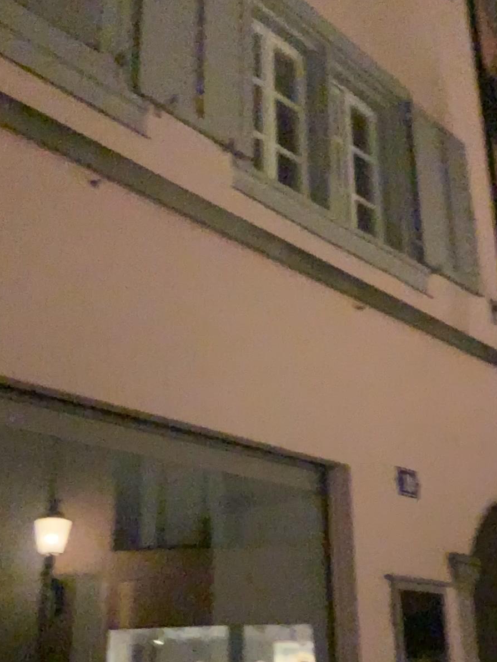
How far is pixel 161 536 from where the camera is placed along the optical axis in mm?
4763

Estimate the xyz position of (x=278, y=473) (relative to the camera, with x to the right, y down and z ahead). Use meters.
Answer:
(0.15, 0.71, 4.42)

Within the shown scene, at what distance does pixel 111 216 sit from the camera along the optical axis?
12.4 ft

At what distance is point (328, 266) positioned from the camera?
489 centimetres

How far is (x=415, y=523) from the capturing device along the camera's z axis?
15.9 ft

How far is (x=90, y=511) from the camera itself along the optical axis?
4608mm

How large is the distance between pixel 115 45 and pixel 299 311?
155cm

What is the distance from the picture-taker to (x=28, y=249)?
3.42 meters

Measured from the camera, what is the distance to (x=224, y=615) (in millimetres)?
4861

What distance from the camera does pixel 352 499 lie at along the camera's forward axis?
4547mm

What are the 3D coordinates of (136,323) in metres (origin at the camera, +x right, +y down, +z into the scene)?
(-0.46, -0.03, 3.74)

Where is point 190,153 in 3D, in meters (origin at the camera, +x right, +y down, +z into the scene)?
(-0.27, -0.84, 4.28)

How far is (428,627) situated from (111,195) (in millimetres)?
2632

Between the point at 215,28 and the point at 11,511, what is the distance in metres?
2.66

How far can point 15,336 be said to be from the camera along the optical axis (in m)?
3.29
